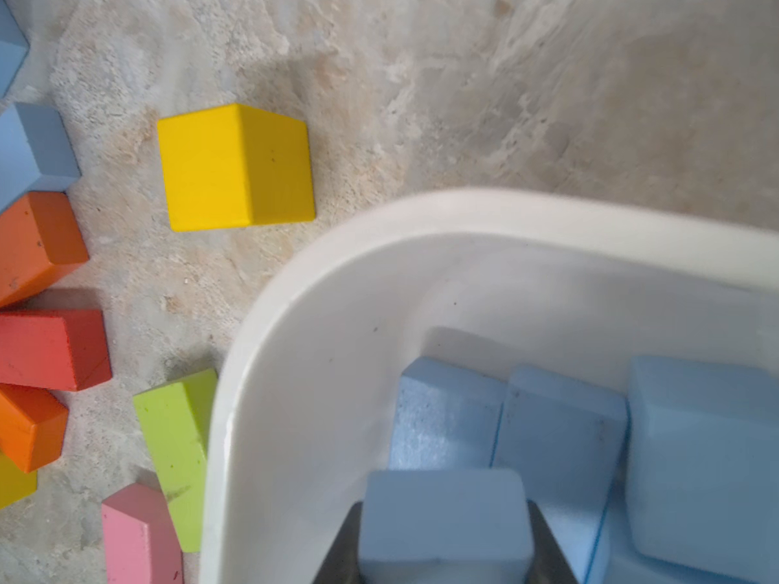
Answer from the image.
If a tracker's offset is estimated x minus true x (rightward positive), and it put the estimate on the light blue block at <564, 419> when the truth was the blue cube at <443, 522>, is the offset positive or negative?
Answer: Positive.
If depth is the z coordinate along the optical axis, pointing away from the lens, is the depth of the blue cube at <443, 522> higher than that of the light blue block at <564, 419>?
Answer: No.
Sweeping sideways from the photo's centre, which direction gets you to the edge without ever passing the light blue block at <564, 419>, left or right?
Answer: Left.
